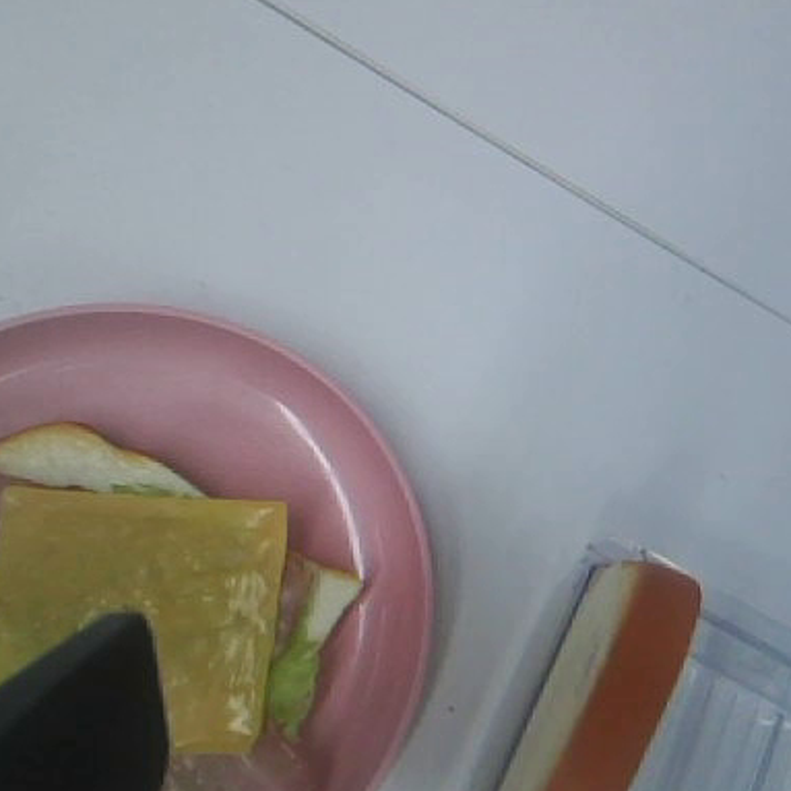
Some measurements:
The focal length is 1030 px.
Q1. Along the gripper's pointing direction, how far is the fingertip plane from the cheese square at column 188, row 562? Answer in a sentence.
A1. For the fingertips to be even with the cheese square at column 188, row 562, the arm must advance 0.192 meters.

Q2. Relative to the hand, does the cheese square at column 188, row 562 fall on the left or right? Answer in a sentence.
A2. The cheese square at column 188, row 562 lies to the gripper's left.

